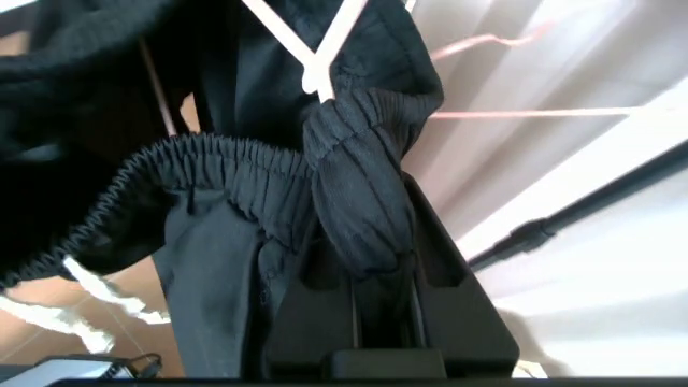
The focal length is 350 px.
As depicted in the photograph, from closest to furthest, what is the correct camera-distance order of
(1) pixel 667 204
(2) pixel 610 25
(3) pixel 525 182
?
(2) pixel 610 25
(1) pixel 667 204
(3) pixel 525 182

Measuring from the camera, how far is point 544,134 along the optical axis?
24.55 inches

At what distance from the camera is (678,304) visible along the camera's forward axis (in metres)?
0.693

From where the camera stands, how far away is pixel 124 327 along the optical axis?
3.220 feet

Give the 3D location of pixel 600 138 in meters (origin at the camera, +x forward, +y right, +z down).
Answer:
(0.560, 0.423, -0.092)

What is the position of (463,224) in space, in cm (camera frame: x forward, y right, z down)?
(99.4, 35.0, 8.7)

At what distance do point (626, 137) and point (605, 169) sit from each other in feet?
0.257

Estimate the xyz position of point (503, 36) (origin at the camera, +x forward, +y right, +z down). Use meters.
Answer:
(0.550, 0.259, -0.254)

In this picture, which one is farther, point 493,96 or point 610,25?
point 493,96

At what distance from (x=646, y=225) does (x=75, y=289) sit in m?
1.417

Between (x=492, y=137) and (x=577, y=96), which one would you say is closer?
(x=577, y=96)

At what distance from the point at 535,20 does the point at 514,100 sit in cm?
14.4

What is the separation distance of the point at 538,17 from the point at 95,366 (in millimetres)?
1079

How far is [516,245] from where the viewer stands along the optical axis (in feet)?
1.417

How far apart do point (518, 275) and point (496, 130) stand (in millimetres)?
483

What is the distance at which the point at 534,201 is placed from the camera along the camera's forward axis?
76.2cm

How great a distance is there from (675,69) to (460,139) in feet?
1.235

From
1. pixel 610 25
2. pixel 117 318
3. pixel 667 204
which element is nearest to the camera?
pixel 610 25

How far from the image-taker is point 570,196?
68.1 centimetres

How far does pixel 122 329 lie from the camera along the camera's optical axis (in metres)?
0.982

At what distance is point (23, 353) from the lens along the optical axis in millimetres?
906

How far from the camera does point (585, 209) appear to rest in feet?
1.116

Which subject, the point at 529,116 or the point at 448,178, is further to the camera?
the point at 448,178
